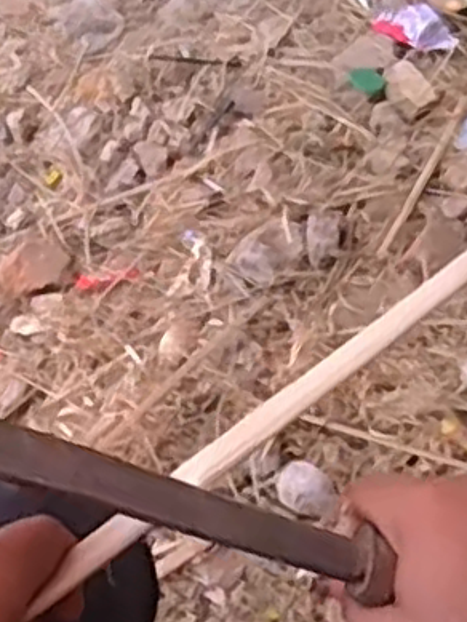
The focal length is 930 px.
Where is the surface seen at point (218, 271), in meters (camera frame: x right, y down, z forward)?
(-0.016, -0.043, 1.002)

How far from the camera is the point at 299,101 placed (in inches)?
44.91

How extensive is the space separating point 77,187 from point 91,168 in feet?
0.101

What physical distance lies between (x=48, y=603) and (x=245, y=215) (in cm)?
69.8

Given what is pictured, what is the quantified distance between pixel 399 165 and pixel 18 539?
2.560 feet

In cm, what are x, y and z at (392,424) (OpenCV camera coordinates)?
(14.8, 10.6, 86.6)

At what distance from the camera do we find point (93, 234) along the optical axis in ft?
3.492

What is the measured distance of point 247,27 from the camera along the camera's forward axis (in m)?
1.238

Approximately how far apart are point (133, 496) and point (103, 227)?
0.734m

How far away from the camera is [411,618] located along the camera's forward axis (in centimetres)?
35.2

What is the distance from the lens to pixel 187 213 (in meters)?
1.054

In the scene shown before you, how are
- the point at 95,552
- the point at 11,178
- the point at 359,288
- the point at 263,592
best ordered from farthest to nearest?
1. the point at 11,178
2. the point at 359,288
3. the point at 263,592
4. the point at 95,552

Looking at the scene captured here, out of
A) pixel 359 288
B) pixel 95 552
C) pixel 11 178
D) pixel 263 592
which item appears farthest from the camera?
pixel 11 178

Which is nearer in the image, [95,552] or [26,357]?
[95,552]

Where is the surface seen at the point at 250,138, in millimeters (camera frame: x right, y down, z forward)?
(20, -206, 1107)

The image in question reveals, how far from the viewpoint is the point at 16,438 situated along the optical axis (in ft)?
1.200

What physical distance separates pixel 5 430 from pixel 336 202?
721 mm

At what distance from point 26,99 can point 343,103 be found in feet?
1.325

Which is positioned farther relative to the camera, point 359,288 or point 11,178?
point 11,178

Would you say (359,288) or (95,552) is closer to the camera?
(95,552)

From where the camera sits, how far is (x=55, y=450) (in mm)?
368

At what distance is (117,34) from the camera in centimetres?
125.4

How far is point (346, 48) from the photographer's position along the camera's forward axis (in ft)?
3.871
